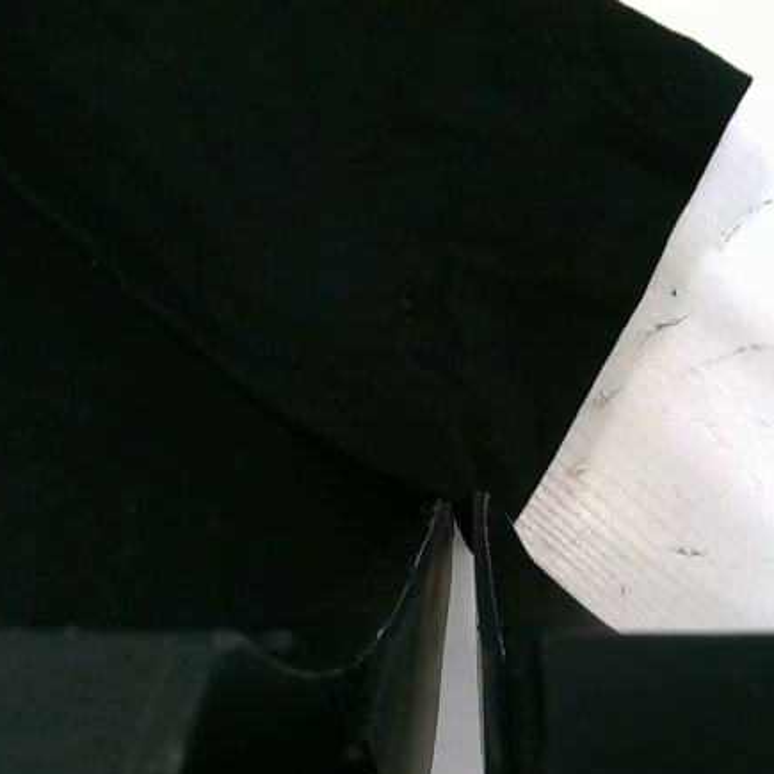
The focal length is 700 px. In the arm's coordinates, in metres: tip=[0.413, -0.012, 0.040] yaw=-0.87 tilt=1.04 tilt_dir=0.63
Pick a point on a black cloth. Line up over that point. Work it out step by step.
Black cloth: at (403, 209)
Going straight down, the gripper lands at: (455, 518)
Offset right in the image ≈ -0.015 m
Offset up in the image ≈ 0.080 m
Image right, in the arm's axes = (cos(yaw), sin(yaw)) = (cos(-0.87), sin(-0.87)) = (0.645, -0.764)
Image up, in the arm's axes = (-sin(yaw), cos(yaw)) = (0.764, 0.645)
Move = offset right × image right + offset up × image up = -0.015 × (0.645, -0.764) + 0.080 × (0.764, 0.645) = (0.051, 0.063) m
Target = tip + move = (0.413, -0.012) + (0.051, 0.063) = (0.464, 0.051) m
Distance to move = √(0.051² + 0.063²) = 0.081 m
Lined up to begin with (within 0.02 m)? 0.081 ≥ 0.02, so no
